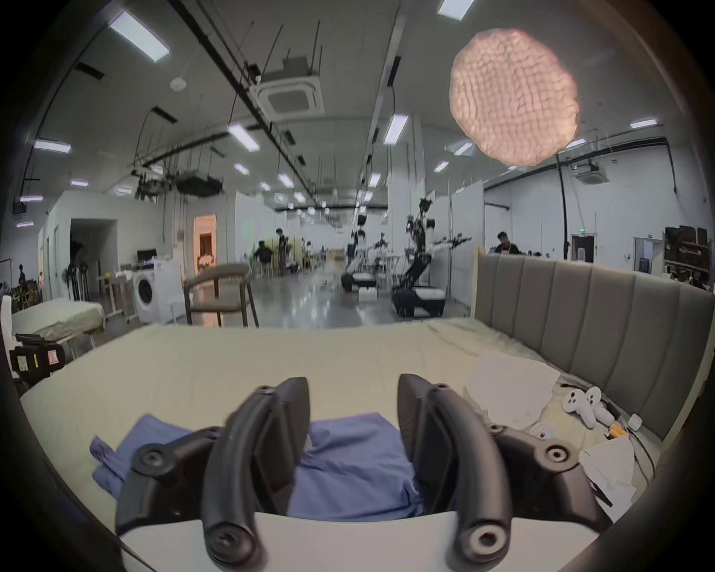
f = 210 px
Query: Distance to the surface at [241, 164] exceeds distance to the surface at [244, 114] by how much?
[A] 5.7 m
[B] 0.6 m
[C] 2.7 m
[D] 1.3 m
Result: [C]
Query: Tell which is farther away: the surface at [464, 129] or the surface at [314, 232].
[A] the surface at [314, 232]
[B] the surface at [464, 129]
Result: [A]
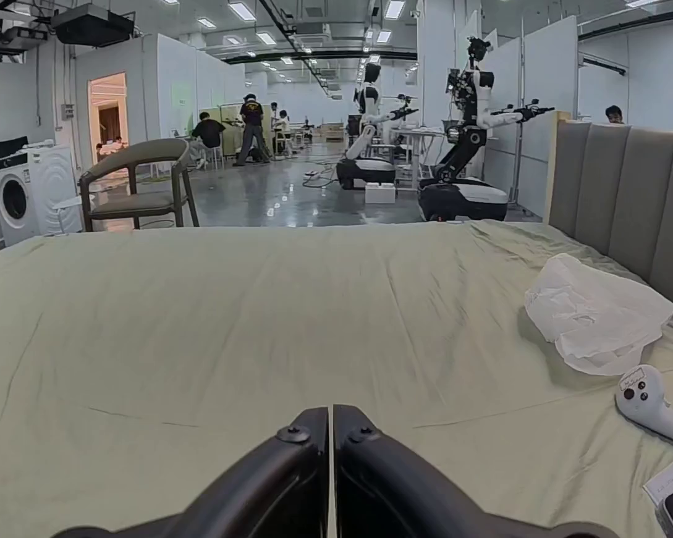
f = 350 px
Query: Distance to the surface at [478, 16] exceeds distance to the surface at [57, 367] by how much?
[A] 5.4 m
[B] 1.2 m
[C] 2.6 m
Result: [C]
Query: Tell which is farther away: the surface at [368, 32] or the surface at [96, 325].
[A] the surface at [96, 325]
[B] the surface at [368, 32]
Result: [B]
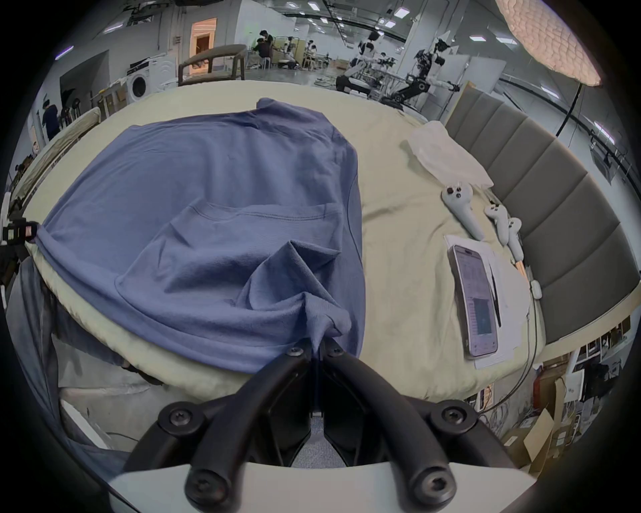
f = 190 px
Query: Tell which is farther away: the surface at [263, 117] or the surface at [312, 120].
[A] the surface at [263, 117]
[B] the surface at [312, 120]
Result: [B]
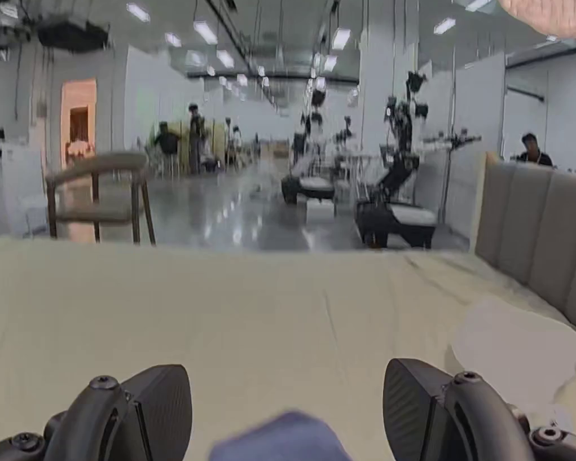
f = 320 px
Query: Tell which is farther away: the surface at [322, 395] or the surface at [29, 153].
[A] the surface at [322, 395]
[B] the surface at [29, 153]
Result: [B]
